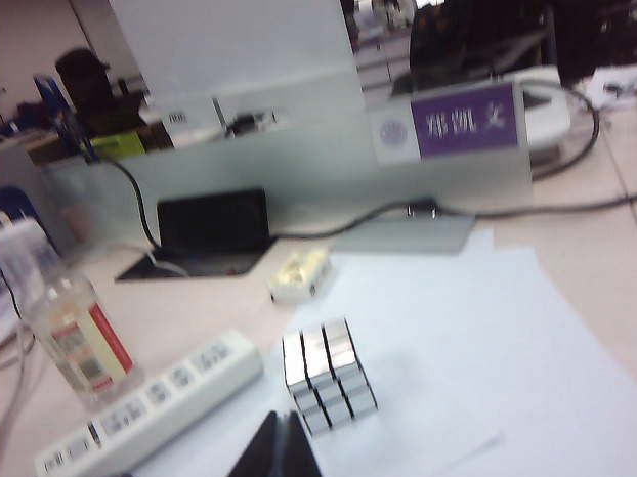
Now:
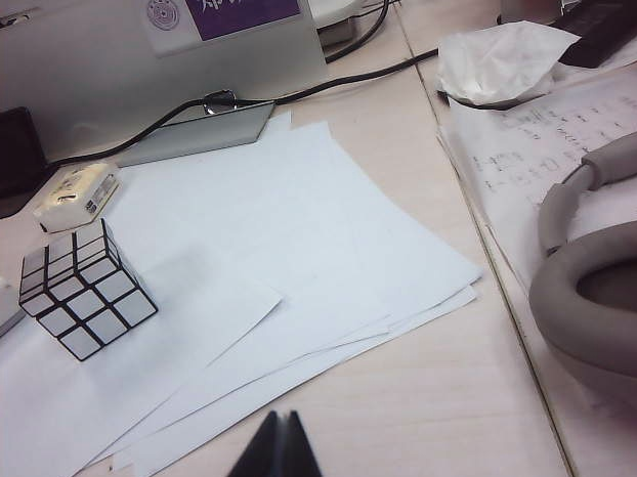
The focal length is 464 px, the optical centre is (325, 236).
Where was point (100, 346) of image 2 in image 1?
[330, 427]
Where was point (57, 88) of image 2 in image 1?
[291, 177]
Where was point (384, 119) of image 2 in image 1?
[596, 259]
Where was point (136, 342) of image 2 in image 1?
[360, 433]
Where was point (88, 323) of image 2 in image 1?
[326, 408]
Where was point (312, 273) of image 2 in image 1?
[527, 414]
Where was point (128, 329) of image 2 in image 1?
[352, 418]
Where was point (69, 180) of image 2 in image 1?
[297, 263]
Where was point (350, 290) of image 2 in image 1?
[568, 444]
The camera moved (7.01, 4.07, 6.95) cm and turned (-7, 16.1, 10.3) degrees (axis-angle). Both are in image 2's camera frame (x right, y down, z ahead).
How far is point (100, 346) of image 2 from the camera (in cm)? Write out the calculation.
Same point in image 1: (330, 427)
Lens distortion: small
Corrected for the turn = (330, 427) rotated by (7, -16.1, -10.3) degrees = (229, 375)
Disparity in x = 229 - 100 = 129 px
Pixels from centre = 229 - 325 = -96 px
Depth = (focal length · move right - pixels from centre · move ahead) / disparity = (464 · 7.01 - (-96) · 6.95) / 129 = (3252.64 - (-667.2)) / 129 = 3919.84 / 129 = 30.4 cm
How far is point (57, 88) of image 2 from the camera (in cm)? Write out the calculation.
Same point in image 1: (291, 177)
Lens distortion: small
Corrected for the turn = (291, 177) rotated by (7, -16.1, -10.3) degrees = (135, 132)
Disparity in x = 135 - 57 = 78 px
Pixels from centre = 135 - 325 = -190 px
Depth = (focal length · move right - pixels from centre · move ahead) / disparity = (464 · 7.01 - (-190) · 6.95) / 78 = (3252.64 - (-1320.5)) / 78 = 4573.14 / 78 = 58.6 cm
